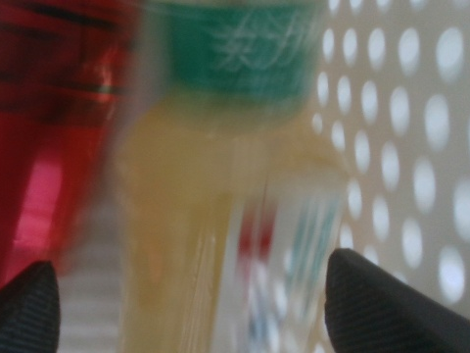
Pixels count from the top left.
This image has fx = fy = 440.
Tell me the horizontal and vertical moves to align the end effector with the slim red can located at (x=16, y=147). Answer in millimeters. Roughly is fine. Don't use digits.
Left by seventy-five millimetres; up by twelve millimetres.
